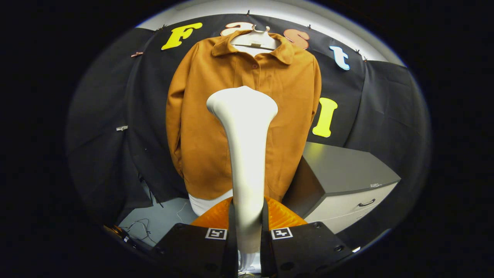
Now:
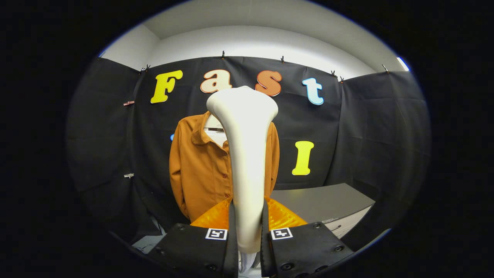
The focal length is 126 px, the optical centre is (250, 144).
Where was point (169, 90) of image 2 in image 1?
[184, 37]
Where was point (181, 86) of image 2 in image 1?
[199, 34]
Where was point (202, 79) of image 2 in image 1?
[223, 28]
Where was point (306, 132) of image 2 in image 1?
[331, 91]
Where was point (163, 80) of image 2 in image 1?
[179, 31]
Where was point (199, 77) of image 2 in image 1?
[220, 27]
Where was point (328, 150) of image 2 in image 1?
[350, 115]
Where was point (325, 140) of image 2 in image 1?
[349, 105]
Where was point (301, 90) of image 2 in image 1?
[329, 53]
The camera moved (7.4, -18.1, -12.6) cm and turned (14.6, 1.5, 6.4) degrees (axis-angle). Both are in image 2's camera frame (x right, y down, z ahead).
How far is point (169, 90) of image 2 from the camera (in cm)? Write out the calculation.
In image 1: (184, 37)
Lens distortion: too large to triangulate
Estimated depth: about 74.3 cm
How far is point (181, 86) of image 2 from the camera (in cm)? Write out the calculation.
In image 1: (199, 34)
Lens distortion: too large to triangulate
Estimated depth: about 75.6 cm
